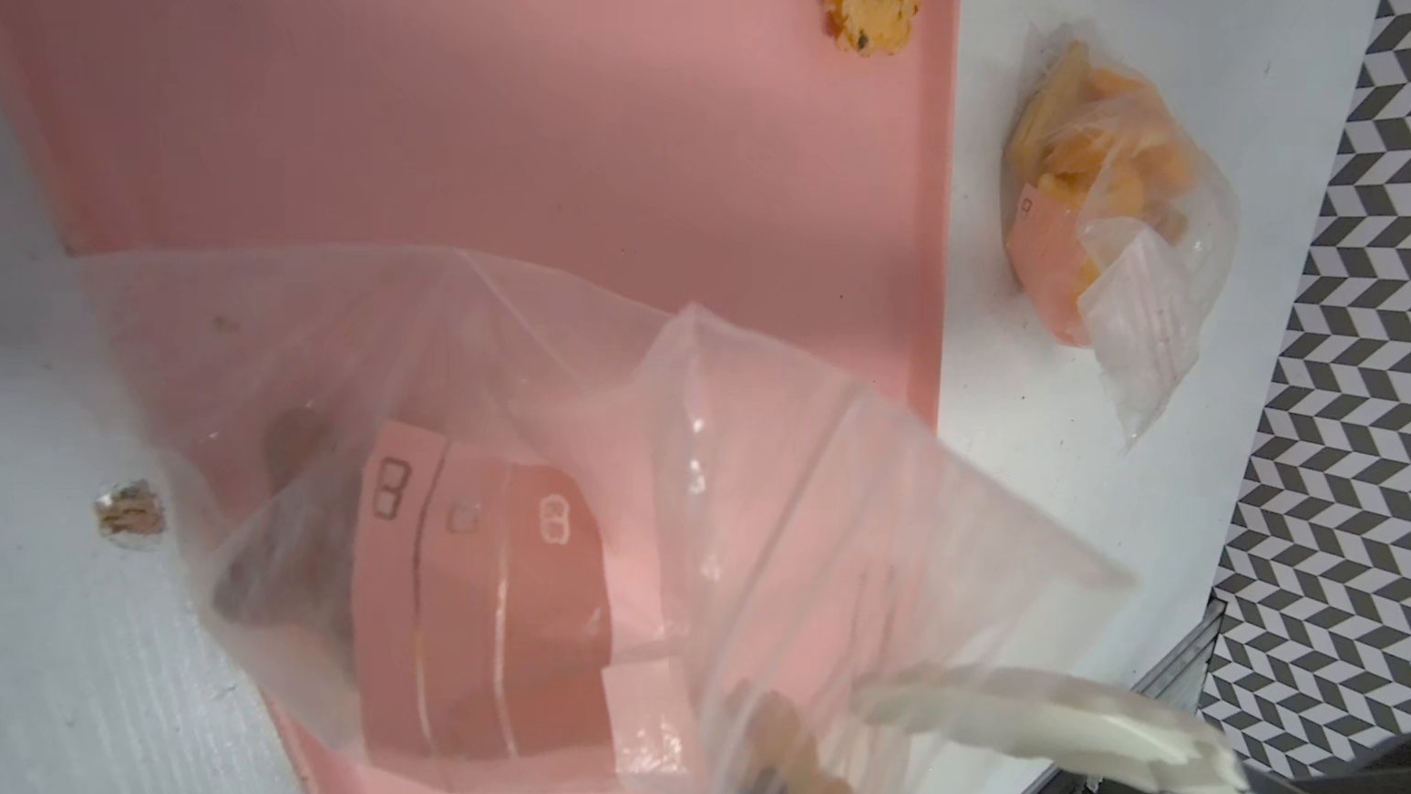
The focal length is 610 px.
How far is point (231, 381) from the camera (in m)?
0.122
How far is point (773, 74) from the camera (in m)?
0.181
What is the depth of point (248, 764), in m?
0.142
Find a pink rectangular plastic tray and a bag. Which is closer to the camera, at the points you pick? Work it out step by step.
Pink rectangular plastic tray: at (521, 56), depth ~ 13.9 cm
Bag: at (1123, 205), depth ~ 22.7 cm
Comparison: 13.9 < 22.7
Closer: pink rectangular plastic tray
